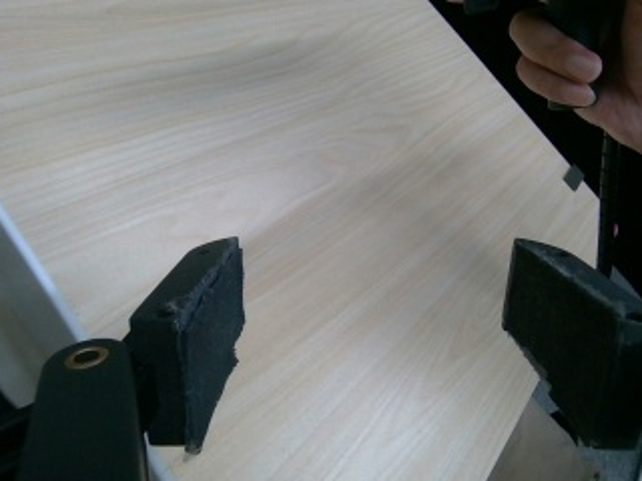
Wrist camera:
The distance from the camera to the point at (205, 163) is two hundred ninety-eight millimetres.
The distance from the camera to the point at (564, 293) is seventy-eight millimetres.
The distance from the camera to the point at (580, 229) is four hundred seventy-three millimetres.
